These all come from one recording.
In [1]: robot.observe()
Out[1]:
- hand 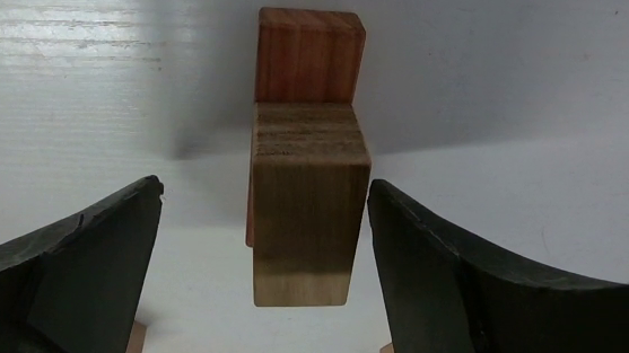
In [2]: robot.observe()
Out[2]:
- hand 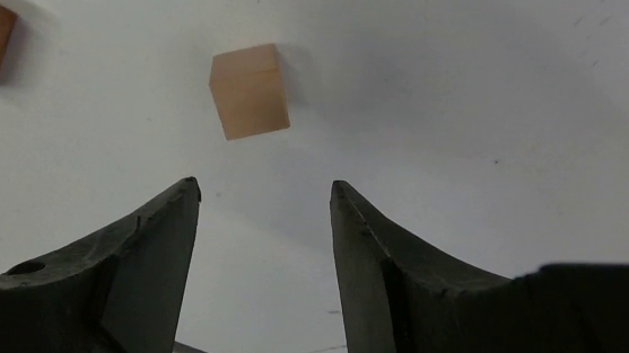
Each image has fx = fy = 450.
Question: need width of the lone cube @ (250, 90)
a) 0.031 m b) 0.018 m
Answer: a

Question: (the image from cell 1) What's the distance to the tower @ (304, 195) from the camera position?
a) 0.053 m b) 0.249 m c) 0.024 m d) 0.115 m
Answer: d

